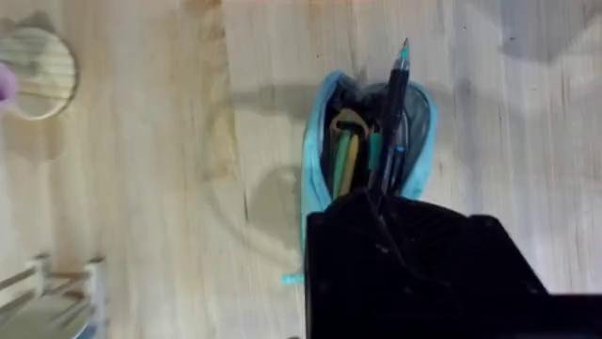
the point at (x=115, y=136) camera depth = 38.6 cm
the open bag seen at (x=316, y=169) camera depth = 26.6 cm
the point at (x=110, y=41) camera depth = 38.0 cm
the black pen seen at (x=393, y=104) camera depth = 19.5 cm
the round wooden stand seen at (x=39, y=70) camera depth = 38.1 cm
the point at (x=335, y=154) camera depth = 33.5 cm
